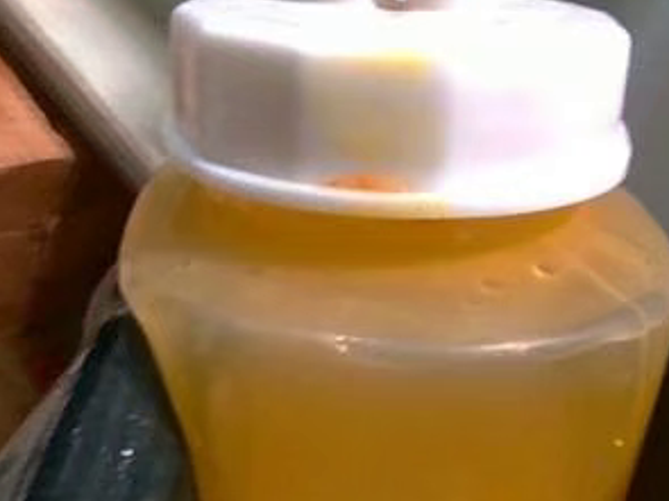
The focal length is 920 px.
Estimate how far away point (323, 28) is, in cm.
6.0
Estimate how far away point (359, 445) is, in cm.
6.2
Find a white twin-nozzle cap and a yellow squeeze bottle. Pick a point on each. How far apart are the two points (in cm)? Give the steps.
White twin-nozzle cap: pixel (343, 91), depth ≈ 5.8 cm
Yellow squeeze bottle: pixel (404, 295), depth ≈ 6.1 cm
Gap in the image plane ≈ 1.4 cm
Depth gap = 6.1 - 5.8 = 0.3 cm
Straight-line distance = √(gap in the image plane² + depth gap²) = √(1.4² + 0.3²) = 1.4 cm
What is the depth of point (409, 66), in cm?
5.7
